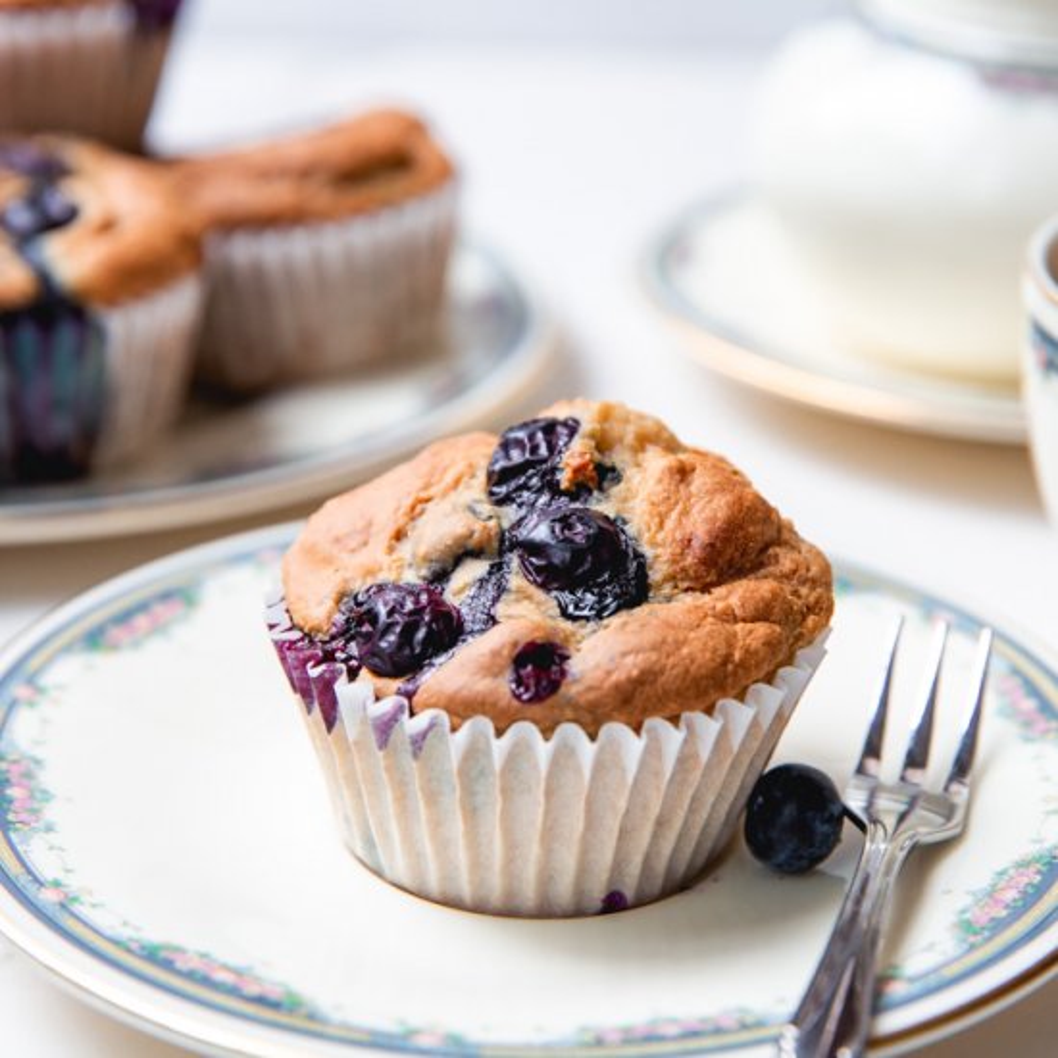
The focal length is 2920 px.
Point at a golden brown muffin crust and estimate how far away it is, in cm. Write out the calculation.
Location: (622, 654)
Opposite edges: (287, 554), (830, 597)
Span in pixels = sqrt((830 - 287)^2 + (597 - 554)^2) = 545 px
Actual span: about 7.2 cm
Depth = focal length * actual span / span in pixels = 2920 * 7.2 / 545 = 38.6 cm
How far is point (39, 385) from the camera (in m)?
0.509
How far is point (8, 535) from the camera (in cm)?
48.0
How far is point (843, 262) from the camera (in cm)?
54.3
